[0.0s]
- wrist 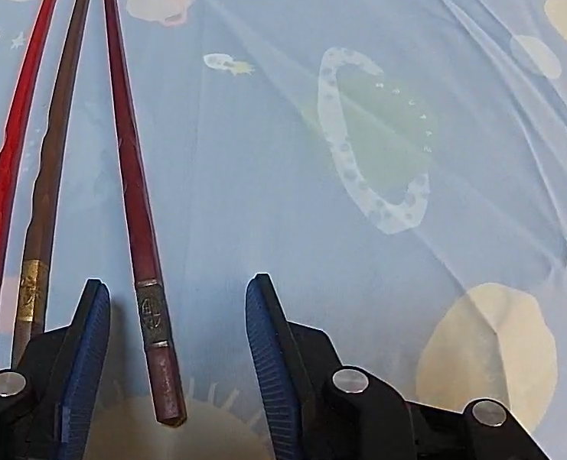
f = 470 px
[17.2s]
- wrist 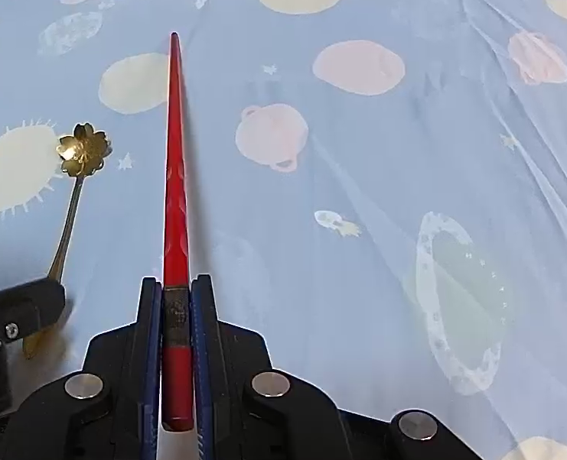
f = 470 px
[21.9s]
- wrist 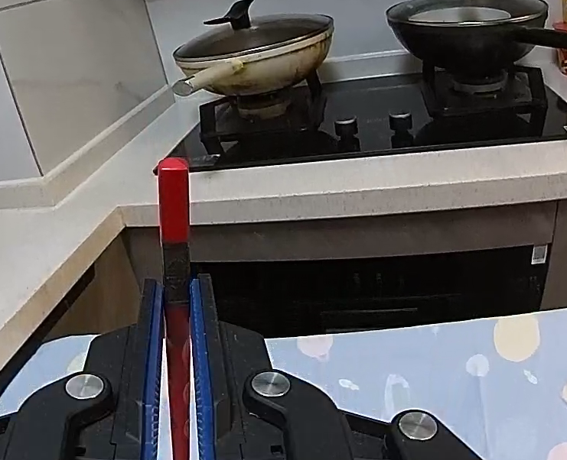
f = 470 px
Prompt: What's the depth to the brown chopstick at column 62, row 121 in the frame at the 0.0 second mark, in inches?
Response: It's about 6.2 inches away.

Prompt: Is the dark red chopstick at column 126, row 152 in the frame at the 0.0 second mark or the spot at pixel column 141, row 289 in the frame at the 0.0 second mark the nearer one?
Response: The closer one is the spot at pixel column 141, row 289 in the frame at the 0.0 second mark.

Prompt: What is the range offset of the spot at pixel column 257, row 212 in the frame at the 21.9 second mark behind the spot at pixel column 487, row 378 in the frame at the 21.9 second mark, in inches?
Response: It's 10.9 inches farther away.

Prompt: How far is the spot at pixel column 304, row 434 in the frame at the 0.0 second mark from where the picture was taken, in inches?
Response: Its depth is about 3.0 inches.

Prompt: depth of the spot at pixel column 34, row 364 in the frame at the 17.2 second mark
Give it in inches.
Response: Depth: 6.5 inches.

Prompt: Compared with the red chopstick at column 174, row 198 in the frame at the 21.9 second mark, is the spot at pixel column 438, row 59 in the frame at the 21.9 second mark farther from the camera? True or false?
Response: True.

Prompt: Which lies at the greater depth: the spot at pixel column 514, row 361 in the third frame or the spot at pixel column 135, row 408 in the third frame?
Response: The spot at pixel column 514, row 361 in the third frame, it's more distant.

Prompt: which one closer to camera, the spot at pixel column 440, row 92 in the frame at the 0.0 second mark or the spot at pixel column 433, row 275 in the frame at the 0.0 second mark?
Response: The spot at pixel column 433, row 275 in the frame at the 0.0 second mark is the nearer one.

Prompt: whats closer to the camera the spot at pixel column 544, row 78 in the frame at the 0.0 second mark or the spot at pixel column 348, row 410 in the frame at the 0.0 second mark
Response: It looks like the spot at pixel column 348, row 410 in the frame at the 0.0 second mark is nearer.

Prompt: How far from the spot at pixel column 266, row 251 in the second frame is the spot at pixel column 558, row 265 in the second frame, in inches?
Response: About 4.9 inches.

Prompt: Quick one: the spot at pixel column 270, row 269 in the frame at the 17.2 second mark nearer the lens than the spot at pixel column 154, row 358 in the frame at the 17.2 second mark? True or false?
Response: False.

